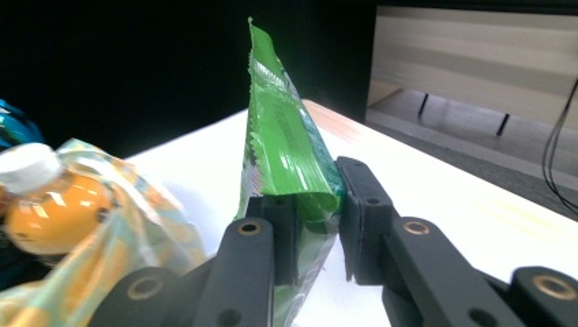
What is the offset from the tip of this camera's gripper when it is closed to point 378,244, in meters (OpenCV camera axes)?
(0.014, 0.015, -0.036)

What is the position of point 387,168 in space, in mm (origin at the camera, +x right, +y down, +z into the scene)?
(138, 7, 412)

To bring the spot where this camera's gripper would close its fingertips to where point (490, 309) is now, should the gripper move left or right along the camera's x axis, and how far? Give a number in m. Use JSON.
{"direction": "right", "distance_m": 0.023}

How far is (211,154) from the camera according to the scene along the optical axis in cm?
46.5

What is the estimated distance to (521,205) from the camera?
0.330m

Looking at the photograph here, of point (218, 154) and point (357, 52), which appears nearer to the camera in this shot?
point (218, 154)

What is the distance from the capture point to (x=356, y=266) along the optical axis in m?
0.080

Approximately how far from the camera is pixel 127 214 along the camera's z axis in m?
0.214

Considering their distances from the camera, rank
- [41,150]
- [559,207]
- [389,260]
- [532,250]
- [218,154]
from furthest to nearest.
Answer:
1. [559,207]
2. [218,154]
3. [532,250]
4. [41,150]
5. [389,260]

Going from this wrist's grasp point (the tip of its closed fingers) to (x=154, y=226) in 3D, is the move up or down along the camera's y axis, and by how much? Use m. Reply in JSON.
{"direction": "down", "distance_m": 0.042}

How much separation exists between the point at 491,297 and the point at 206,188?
14.89 inches

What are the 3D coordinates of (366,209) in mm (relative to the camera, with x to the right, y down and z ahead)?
(20, 12, 75)

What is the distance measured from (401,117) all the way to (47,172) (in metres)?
1.831

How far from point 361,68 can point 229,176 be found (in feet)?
3.448

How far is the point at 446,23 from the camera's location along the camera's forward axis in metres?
1.268

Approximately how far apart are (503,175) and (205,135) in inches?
52.67

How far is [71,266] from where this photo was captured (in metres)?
0.181

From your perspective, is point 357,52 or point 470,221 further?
point 357,52

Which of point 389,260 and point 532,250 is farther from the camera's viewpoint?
point 532,250

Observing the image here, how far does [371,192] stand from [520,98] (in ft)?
4.788

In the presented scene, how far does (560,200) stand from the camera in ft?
3.717

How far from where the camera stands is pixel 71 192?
192 mm

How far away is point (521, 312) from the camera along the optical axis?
2.17 inches

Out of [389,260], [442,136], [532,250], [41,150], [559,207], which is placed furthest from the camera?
[442,136]

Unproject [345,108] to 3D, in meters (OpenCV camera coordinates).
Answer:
(0.284, -0.272, 1.475)

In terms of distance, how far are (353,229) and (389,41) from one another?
5.449 ft

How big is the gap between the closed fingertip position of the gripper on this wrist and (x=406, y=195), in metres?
0.289
